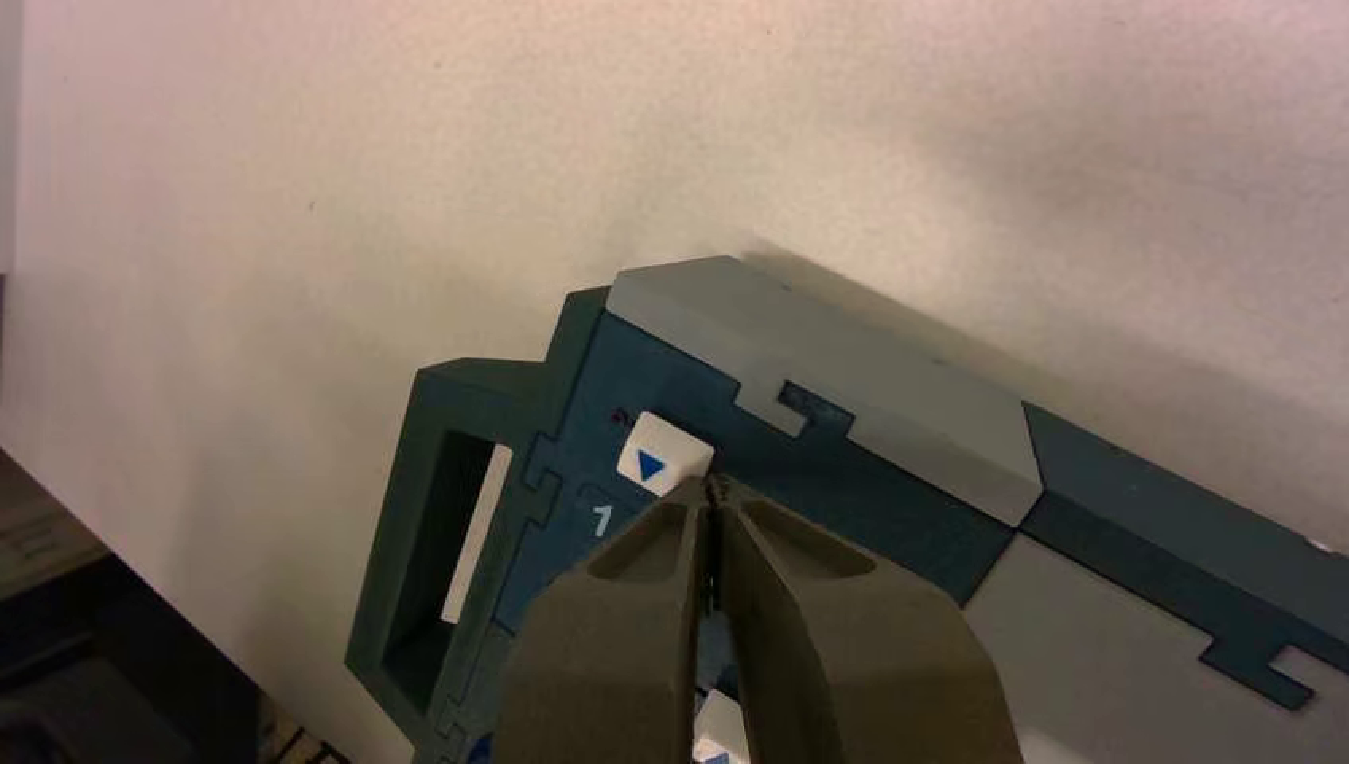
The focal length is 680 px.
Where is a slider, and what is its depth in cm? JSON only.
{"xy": [664, 454], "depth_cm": 15.6}
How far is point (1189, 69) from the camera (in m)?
0.174
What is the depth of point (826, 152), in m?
0.214
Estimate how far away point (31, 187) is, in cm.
40.1
